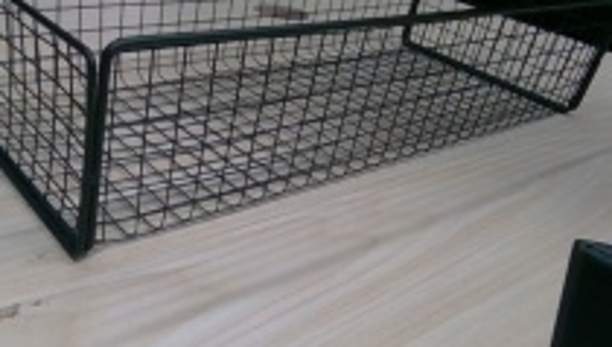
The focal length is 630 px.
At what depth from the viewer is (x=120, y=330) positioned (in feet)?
0.635

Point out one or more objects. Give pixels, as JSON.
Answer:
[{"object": "basket", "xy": [255, 86]}]

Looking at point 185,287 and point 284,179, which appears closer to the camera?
point 185,287

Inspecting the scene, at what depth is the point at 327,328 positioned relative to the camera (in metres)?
0.218

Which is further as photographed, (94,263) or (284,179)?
(284,179)

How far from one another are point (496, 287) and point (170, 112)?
0.609ft

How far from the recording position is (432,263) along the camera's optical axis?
26.8 centimetres

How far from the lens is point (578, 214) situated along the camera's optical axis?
13.11 inches

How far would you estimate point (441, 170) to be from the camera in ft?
1.136

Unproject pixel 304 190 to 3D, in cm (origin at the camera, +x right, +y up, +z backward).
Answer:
(-0.2, -0.8, -29.8)

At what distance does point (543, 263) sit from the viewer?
0.286 m

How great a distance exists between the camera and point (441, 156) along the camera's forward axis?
1.193 feet

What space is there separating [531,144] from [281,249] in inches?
8.21

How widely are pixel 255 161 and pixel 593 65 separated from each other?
0.862 ft

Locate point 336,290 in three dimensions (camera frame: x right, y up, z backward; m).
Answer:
(0.010, -0.043, -0.238)

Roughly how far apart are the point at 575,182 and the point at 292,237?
0.180 m

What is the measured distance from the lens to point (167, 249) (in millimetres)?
237

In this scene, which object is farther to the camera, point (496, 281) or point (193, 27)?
point (193, 27)
